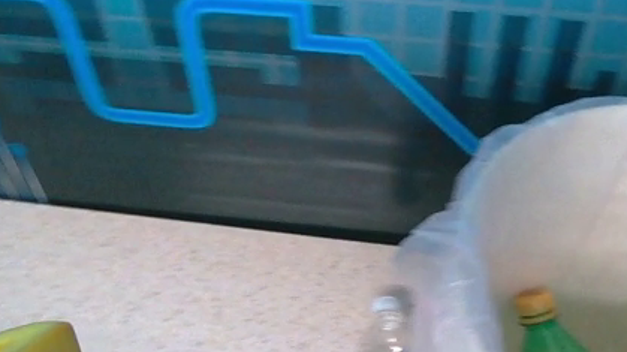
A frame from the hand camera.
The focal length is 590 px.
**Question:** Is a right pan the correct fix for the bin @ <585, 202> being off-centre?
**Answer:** yes

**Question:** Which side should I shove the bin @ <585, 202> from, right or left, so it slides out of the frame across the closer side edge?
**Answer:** left

